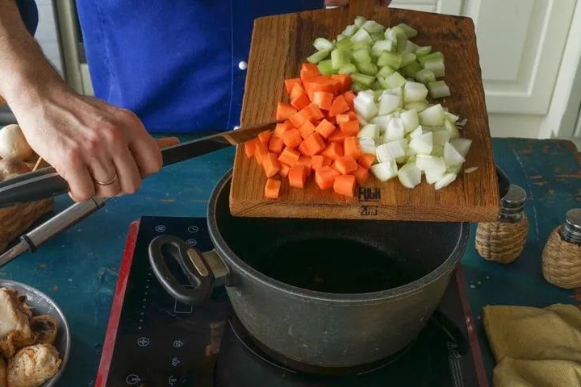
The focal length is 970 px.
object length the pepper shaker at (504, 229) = 83 mm
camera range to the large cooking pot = 978 mm
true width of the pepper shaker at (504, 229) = 55 mm
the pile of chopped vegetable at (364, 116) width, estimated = 213 mm
